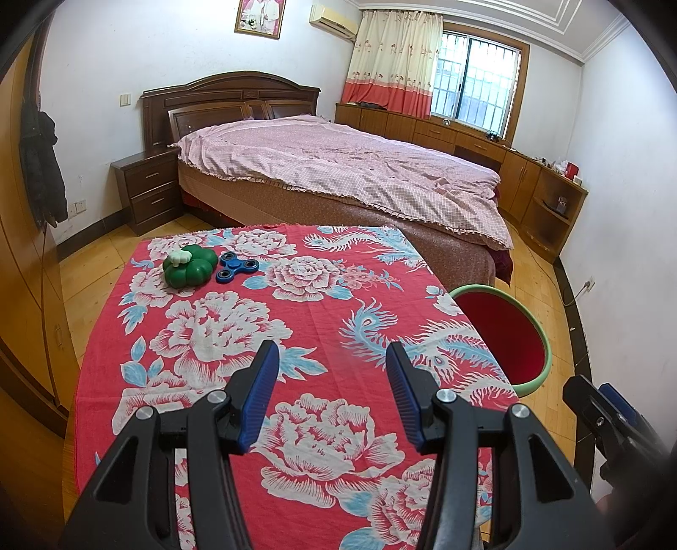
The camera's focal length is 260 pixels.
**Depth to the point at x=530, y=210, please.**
206.4 centimeters.

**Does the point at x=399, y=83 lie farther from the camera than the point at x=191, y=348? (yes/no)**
Yes.

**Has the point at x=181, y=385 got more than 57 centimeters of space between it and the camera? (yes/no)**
No.

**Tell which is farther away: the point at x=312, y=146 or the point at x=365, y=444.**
The point at x=312, y=146.

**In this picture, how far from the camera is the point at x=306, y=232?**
51.0 centimeters.

